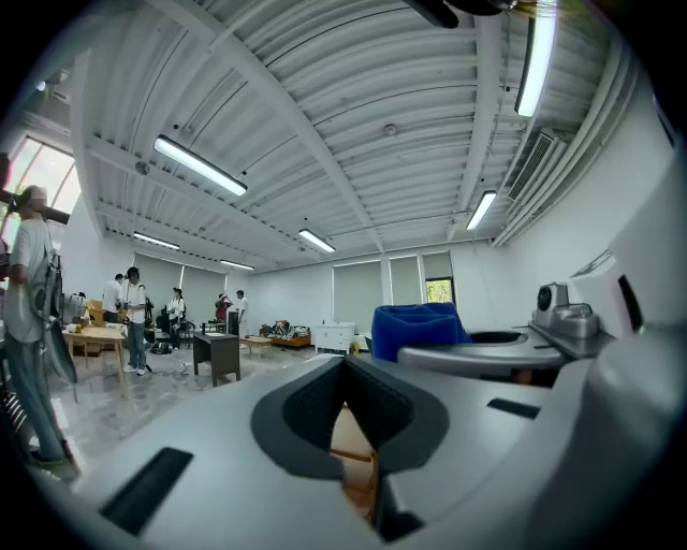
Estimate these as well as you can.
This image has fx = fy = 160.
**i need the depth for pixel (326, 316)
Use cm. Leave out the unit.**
471.6

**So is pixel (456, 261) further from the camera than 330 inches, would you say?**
No

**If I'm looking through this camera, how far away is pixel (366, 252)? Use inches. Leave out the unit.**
176.8

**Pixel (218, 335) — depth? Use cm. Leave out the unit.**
203.3

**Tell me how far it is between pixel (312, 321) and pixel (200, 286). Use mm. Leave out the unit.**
3891

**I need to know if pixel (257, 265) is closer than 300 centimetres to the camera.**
No

